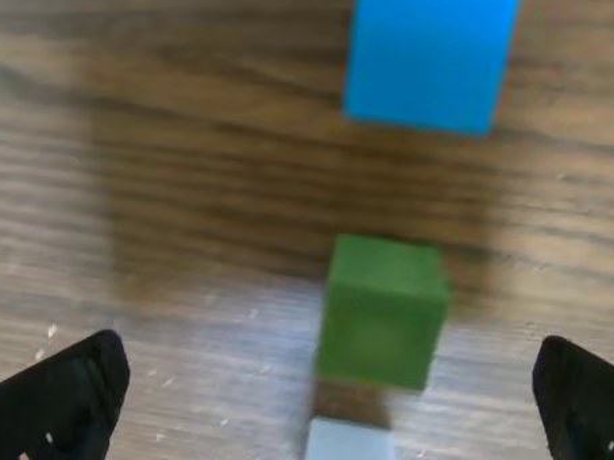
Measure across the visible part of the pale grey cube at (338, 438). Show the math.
Real size ≈ 2.6 cm
Endpoints: (308, 438), (394, 438)
Size in pixels = 394 - 308 = 86 px
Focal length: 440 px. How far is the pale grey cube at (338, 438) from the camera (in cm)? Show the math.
Distance from the camera = focal length * real size / size in pixels = 440 * 2.6 / 86 = 13.3 cm
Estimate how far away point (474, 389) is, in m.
0.128
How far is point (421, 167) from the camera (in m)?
0.108
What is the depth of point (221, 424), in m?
0.141
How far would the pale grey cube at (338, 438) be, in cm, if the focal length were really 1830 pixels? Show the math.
Distance from the camera = focal length * real size / size in pixels = 1830 * 2.6 / 86 = 55.3 cm
